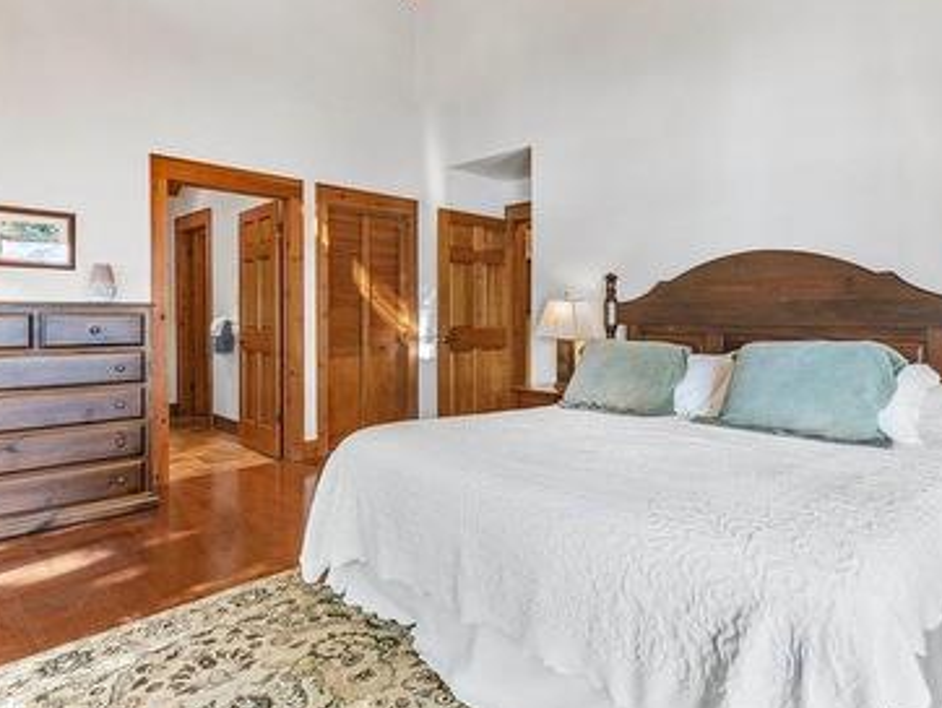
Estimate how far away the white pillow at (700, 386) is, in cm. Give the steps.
Endpoints: (704, 354), (704, 419)
True size ≈ 28.6 cm
Apparent size = 419 - 354 = 65 px
Focal length ≈ 630 px
Distance = focal length × true size / apparent size = 630 × 28.6 / 65 = 277.2 cm
